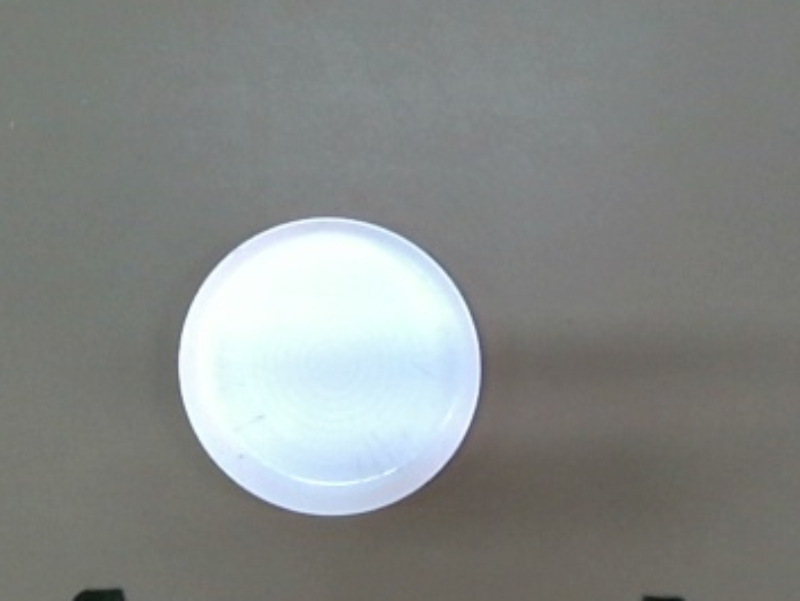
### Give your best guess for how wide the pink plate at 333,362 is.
7.4 inches

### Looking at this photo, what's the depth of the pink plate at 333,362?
21.6 inches

